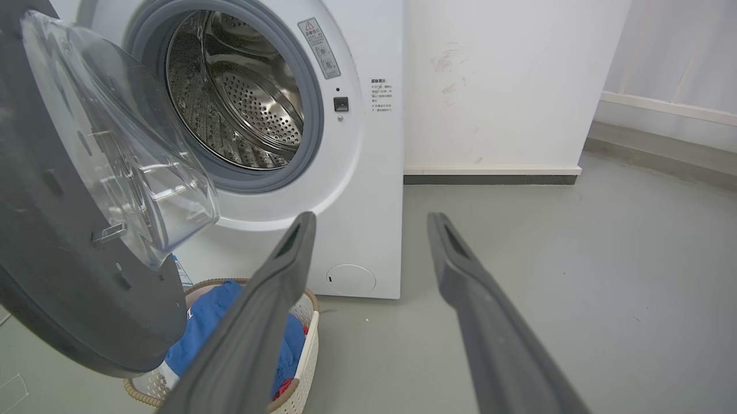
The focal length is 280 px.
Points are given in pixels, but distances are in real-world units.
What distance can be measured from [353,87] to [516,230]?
0.741 meters

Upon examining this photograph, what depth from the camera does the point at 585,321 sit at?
0.630 m

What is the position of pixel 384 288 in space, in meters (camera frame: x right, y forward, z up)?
(0.045, 0.661, -0.196)

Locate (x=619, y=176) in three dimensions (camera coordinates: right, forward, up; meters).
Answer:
(1.049, 1.132, 0.114)

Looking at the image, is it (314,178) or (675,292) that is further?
(675,292)

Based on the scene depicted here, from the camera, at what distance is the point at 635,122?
1.356 m

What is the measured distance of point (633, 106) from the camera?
4.342 feet

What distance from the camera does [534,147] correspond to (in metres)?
1.037

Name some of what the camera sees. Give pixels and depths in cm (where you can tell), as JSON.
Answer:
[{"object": "white wall", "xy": [506, 87], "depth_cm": 93.6}, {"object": "door", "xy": [57, 259]}]

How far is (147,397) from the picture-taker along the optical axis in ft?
1.315

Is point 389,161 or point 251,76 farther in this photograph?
point 251,76

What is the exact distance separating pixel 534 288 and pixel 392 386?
1.443ft

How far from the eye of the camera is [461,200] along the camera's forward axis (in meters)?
1.067

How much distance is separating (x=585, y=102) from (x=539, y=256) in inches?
22.34

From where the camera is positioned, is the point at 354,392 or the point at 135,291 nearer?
the point at 135,291

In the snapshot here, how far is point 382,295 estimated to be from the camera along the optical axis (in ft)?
2.225

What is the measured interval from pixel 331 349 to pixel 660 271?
890 millimetres

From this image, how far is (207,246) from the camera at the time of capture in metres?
0.642
